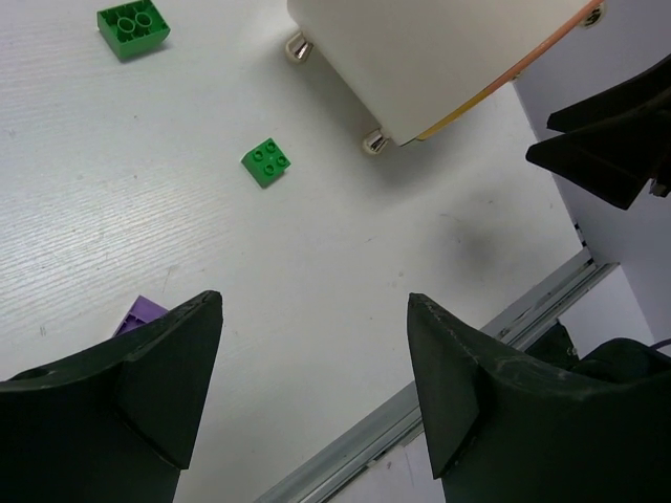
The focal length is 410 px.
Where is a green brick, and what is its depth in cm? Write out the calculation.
Position in the image: (133, 28)
Edges: (105, 37), (161, 18)
Size in the image = sqrt((161 - 105)^2 + (37 - 18)^2) = 59 px
Actual size: about 5.0 cm
Depth = focal length * actual size / size in the image = 410 * 5.0 / 59 = 34.7 cm
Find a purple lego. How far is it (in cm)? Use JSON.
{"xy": [145, 311], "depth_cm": 31.5}
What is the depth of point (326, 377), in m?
0.39
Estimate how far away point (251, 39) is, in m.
0.42
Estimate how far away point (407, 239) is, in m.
0.47
